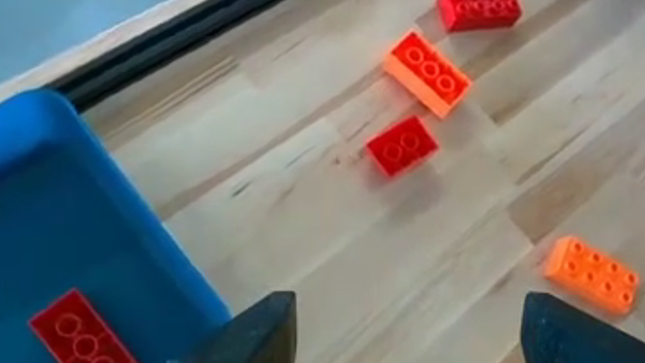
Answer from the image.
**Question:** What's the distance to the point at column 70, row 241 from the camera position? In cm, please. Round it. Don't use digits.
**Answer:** thirty-eight centimetres

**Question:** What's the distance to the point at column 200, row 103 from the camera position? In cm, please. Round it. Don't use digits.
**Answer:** forty-three centimetres

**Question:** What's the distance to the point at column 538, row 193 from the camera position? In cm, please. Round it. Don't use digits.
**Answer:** forty-five centimetres

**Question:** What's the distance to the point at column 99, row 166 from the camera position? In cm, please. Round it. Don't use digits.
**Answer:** thirty-nine centimetres

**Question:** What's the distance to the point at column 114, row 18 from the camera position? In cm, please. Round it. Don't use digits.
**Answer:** one hundred forty-three centimetres

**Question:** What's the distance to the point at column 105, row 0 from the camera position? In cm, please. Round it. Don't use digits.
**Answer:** one hundred forty-four centimetres

